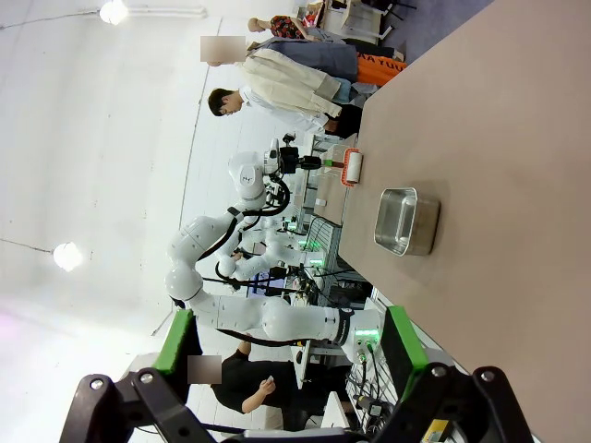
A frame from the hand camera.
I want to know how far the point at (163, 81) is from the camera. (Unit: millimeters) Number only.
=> 4108
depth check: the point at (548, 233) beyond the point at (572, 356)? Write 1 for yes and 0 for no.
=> 1
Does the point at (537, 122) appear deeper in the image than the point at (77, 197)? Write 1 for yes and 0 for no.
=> 0
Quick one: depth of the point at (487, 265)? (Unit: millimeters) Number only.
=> 419
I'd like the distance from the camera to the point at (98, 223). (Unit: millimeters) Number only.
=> 4223
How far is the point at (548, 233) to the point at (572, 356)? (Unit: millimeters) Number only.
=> 144
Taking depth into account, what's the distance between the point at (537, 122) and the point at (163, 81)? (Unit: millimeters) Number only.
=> 4739
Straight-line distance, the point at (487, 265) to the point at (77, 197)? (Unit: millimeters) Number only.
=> 5064
